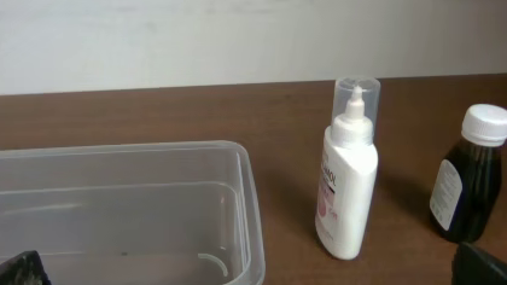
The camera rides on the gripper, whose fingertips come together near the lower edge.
Report fingertip-to-white pump bottle range.
Answer:
19.7 cm
If the hand keeps moving straight where it points, how far until the fingertips are level with the white cap?
Answer:
18.5 cm
Say whether the white cap is left of the gripper. True or false?
Answer:
False
